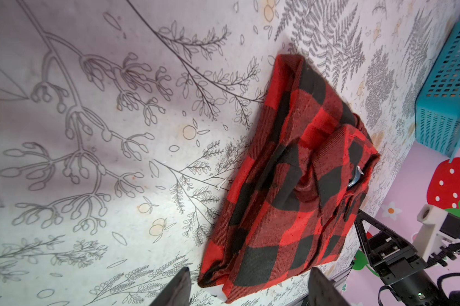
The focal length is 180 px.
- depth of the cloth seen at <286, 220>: 15.7 centimetres
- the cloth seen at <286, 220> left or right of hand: right
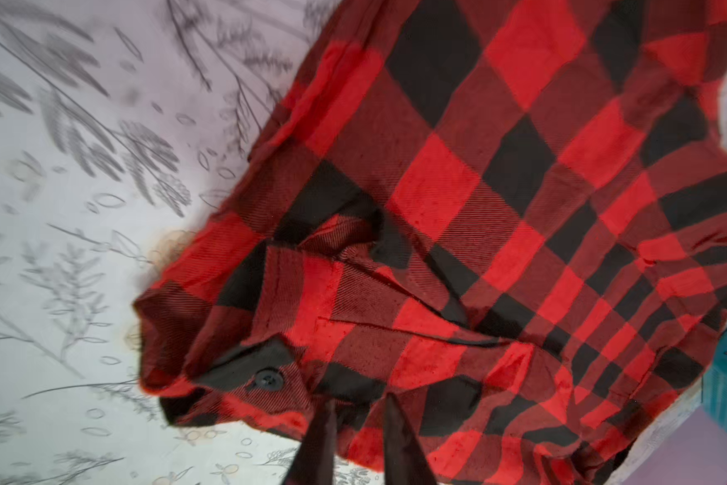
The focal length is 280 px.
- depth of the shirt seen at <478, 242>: 15.9 centimetres
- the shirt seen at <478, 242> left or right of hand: right
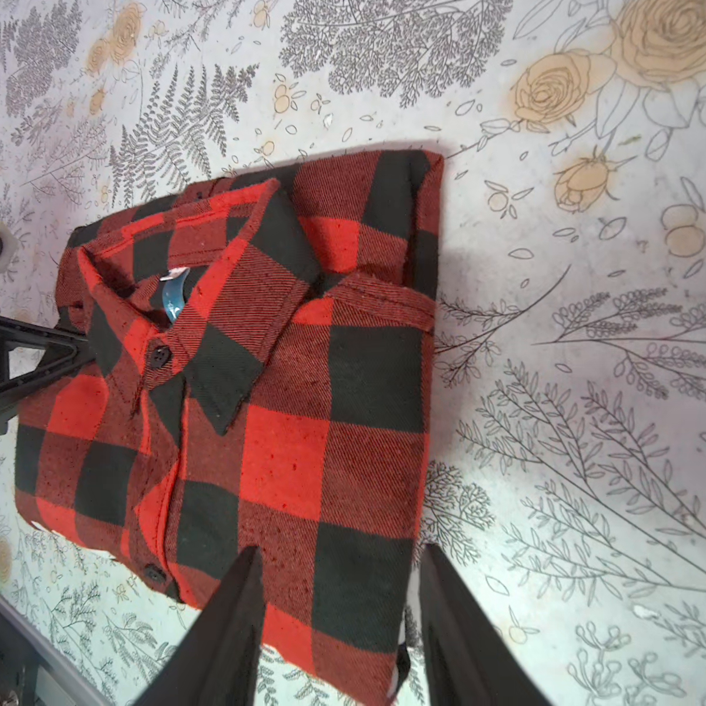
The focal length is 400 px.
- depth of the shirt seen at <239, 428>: 18.5 centimetres
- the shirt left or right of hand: left
